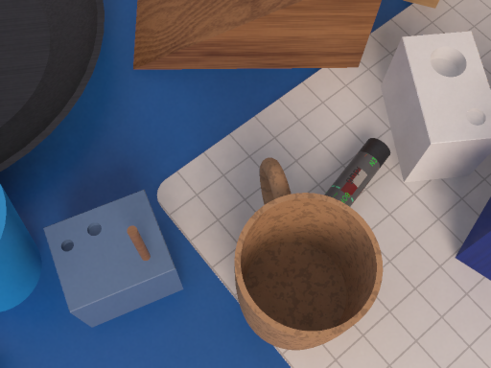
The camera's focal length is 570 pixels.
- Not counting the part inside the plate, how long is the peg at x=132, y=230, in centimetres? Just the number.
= 4.6
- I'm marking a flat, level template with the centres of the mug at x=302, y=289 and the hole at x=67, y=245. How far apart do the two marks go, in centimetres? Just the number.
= 13.2
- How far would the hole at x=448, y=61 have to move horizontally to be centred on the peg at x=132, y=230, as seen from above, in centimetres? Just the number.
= 22.2
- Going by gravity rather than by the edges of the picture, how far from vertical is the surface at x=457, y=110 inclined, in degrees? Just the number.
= 90
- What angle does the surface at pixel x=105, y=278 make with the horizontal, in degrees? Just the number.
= 0
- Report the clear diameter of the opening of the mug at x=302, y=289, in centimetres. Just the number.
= 6.9
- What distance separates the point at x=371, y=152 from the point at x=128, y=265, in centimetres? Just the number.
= 17.5
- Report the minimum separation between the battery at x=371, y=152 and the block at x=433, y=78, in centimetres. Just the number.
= 0.8
